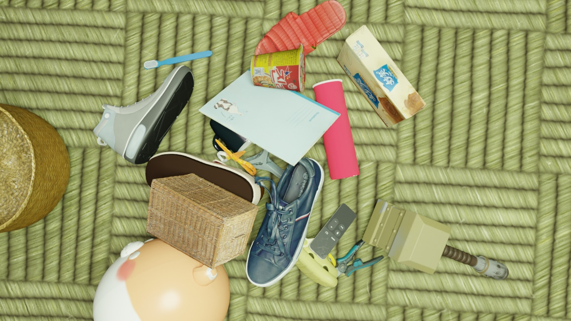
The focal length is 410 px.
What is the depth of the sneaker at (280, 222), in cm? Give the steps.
Edges: (288, 165), (276, 282)
True size parallel to the image plane: about 24.3 cm
Size in pixels = sqrt((288 - 276)^2 + (282 - 165)^2) = 118 px
Depth = focal length * true size / size in pixels = 410 * 24.3 / 118 = 84.4 cm
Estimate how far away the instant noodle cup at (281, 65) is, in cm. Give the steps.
Edges: (250, 68), (305, 68)
True size parallel to the image plane: about 12.2 cm
Size in pixels = 305 - 250 = 55 px
Depth = focal length * true size / size in pixels = 410 * 12.2 / 55 = 90.9 cm
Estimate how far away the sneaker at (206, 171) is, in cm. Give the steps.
Edges: (145, 170), (262, 191)
True size parallel to the image plane: about 27.4 cm
Size in pixels = sqrt((262 - 145)^2 + (191 - 170)^2) = 119 px
Depth = focal length * true size / size in pixels = 410 * 27.4 / 119 = 94.4 cm
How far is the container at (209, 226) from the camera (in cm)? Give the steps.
Edges: (150, 193), (247, 242)
True size parallel to the image plane: about 21.7 cm
Size in pixels = sqrt((247 - 150)^2 + (242 - 193)^2) = 109 px
Depth = focal length * true size / size in pixels = 410 * 21.7 / 109 = 81.6 cm
